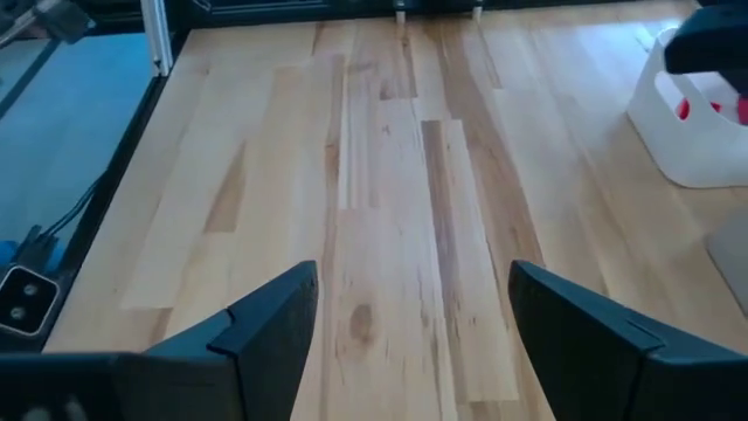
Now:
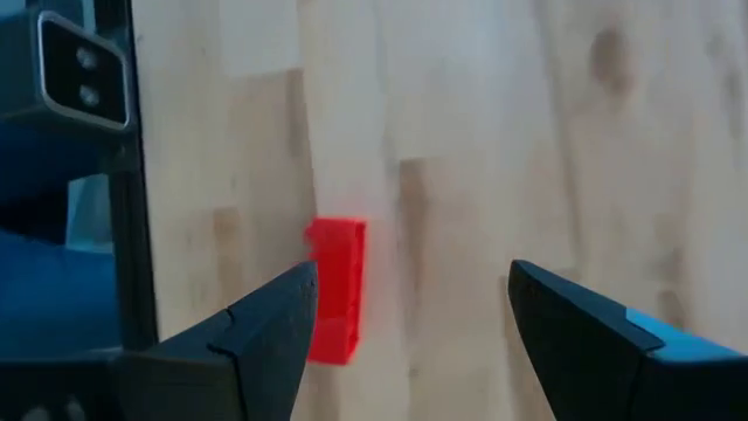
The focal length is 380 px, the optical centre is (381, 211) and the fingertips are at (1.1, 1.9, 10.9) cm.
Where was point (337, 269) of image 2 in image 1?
out of view
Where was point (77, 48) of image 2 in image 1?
[27, 284]
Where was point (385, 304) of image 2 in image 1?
out of view
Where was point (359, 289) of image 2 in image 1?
out of view
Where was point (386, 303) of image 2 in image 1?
out of view
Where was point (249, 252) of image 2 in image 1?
out of view
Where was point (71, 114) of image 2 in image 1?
out of view
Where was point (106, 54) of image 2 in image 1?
[48, 287]
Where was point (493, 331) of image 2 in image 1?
out of view
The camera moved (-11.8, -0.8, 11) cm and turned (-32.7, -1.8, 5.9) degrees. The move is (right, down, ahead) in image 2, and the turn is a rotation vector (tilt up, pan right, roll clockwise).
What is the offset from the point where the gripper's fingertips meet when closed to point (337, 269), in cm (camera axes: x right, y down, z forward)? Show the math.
In image 1: out of view, so can't triangulate
Depth by eye ≈ 16.4 cm
Right of the camera = (x - centre x) · depth / focal length = (337 - 381) · 16.4 / 380 = -1.9 cm
Down from the camera = (y - centre y) · depth / focal length = (269 - 211) · 16.4 / 380 = 2.5 cm
Offset = (right, down, depth) - fingertips = (-1.9, 2.5, 16.4) - (1.1, 1.9, 10.9) = (-3.0, 0.6, 5.5) cm
Is that point where the fingertips would close? no
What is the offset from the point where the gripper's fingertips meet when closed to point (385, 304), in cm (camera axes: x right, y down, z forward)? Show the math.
In image 1: out of view, so can't triangulate
Depth by eye ≈ 19.1 cm
Right of the camera = (x - centre x) · depth / focal length = (385 - 381) · 19.1 / 380 = 0.2 cm
Down from the camera = (y - centre y) · depth / focal length = (304 - 211) · 19.1 / 380 = 4.7 cm
Offset = (right, down, depth) - fingertips = (0.2, 4.7, 19.1) - (1.1, 1.9, 10.9) = (-0.9, 2.8, 8.2) cm
Is that point where the fingertips would close? no
